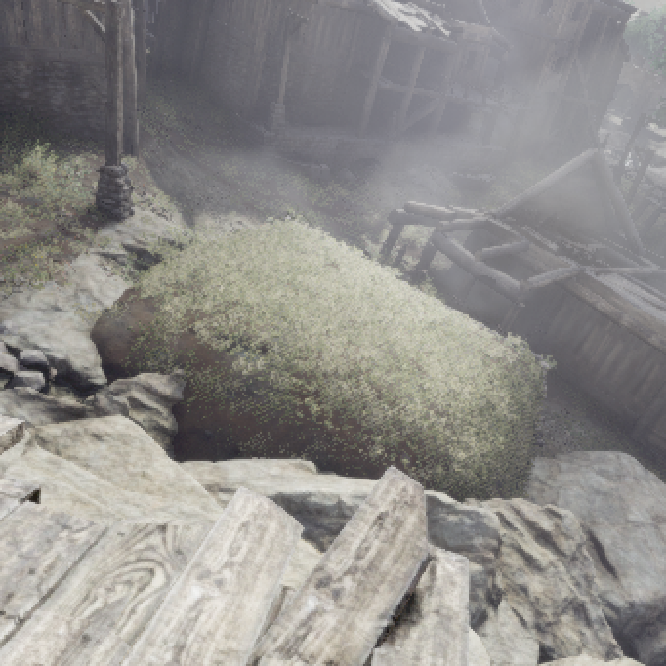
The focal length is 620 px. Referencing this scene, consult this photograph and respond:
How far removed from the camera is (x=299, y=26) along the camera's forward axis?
2713cm

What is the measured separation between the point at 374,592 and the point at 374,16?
1297 inches

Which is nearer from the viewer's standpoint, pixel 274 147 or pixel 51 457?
pixel 51 457

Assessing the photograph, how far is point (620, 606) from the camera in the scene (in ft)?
38.9

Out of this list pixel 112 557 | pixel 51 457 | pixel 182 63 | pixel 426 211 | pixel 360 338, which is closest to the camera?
pixel 112 557

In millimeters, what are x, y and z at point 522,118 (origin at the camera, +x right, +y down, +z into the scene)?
(11172, -12388, 38267)

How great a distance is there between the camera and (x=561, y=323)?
21.8m

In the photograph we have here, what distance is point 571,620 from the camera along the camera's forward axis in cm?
1045

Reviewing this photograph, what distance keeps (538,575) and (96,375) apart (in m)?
9.02

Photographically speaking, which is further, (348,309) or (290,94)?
(290,94)

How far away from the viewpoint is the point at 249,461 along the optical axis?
34.6 ft

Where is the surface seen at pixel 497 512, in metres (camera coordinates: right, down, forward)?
(3.13, 3.46, 11.56)

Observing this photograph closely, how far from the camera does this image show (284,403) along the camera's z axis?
11.8m

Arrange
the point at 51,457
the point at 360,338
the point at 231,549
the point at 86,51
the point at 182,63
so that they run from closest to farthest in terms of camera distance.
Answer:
the point at 231,549, the point at 51,457, the point at 360,338, the point at 86,51, the point at 182,63

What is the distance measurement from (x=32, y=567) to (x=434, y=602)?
81.1 inches

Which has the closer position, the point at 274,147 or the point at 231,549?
the point at 231,549

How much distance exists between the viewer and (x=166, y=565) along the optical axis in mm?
3099

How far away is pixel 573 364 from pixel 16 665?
21.3 meters

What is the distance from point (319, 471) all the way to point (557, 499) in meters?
6.77

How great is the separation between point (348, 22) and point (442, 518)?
2738 centimetres

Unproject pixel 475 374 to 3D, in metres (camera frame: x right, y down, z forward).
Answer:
(3.12, 0.95, 13.59)

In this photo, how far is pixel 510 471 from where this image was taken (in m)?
14.1

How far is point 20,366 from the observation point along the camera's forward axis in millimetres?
11129
